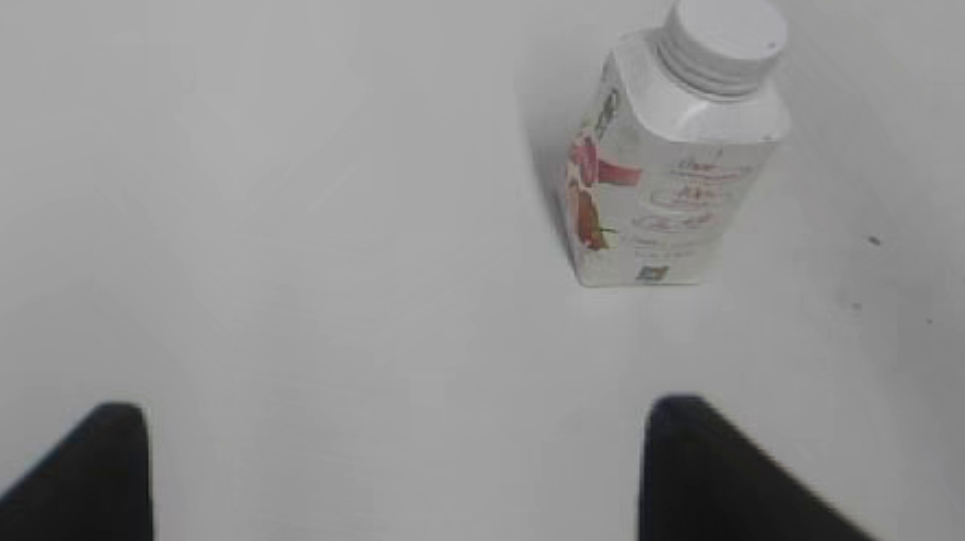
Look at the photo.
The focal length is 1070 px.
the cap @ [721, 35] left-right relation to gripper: Right.
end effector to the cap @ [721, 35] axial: 226 millimeters.
